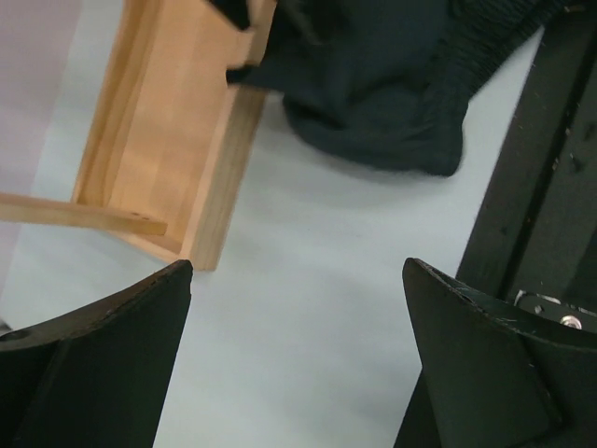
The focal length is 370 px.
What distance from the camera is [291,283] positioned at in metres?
0.393

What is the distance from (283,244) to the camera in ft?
1.320

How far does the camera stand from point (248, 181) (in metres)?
0.430

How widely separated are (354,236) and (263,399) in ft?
0.669

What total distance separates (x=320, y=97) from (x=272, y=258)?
176 mm

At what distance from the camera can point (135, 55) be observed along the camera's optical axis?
51.1 centimetres

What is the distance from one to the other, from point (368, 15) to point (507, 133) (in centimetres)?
16.2

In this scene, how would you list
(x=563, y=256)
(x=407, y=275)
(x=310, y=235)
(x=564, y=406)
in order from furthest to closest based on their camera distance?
(x=310, y=235) > (x=563, y=256) > (x=407, y=275) > (x=564, y=406)

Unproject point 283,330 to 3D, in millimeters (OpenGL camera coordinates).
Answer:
(-20, -112, -393)

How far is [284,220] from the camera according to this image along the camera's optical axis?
40.4 centimetres

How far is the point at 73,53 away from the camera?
62.1cm

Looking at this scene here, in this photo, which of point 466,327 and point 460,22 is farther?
point 460,22

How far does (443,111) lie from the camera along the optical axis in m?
0.314

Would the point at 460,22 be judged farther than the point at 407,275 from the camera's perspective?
Yes

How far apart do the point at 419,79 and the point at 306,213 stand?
0.169 m

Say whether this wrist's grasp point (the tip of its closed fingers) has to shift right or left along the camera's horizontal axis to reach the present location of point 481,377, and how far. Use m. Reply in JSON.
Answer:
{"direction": "right", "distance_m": 0.045}

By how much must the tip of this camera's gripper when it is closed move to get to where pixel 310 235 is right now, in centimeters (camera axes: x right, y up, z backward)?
(1.1, 0.8, -23.9)

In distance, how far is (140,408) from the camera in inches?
4.06

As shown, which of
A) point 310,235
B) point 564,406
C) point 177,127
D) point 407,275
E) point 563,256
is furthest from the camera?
point 177,127

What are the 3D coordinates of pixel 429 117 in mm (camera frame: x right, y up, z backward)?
(112, 96, -317)

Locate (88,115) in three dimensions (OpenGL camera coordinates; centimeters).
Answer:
(-34.7, 18.1, -58.7)

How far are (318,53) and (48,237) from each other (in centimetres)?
54.5

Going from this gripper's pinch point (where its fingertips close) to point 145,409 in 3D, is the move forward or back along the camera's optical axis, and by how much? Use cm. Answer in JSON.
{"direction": "back", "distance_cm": 4.3}

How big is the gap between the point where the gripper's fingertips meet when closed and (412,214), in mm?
222

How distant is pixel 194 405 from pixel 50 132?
1.734 ft

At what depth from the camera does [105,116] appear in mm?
499

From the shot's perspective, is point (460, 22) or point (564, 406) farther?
point (460, 22)
